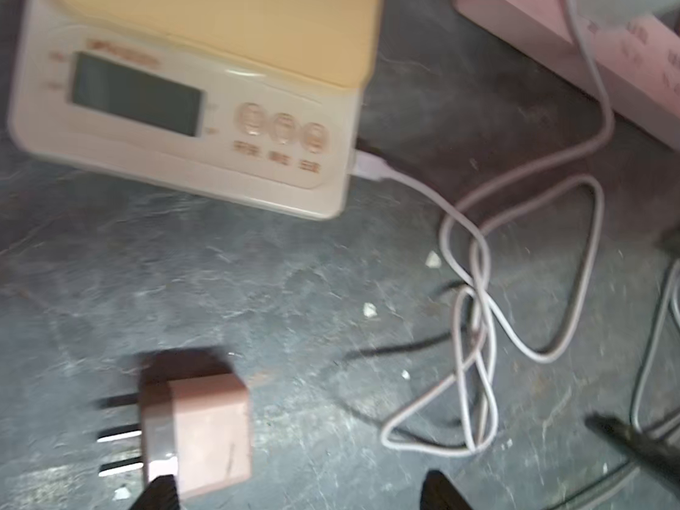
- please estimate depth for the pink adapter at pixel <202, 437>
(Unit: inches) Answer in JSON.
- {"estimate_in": 6}
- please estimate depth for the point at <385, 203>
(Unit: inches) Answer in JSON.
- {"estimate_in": 9}
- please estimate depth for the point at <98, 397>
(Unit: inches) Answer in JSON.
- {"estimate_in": 7}
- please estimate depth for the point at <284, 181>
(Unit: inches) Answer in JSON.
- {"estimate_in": 7}
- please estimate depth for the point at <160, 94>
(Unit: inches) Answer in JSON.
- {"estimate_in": 6}
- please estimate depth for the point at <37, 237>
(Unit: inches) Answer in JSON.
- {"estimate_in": 6}
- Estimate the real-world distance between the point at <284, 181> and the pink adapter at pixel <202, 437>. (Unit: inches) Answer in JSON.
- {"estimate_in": 4}
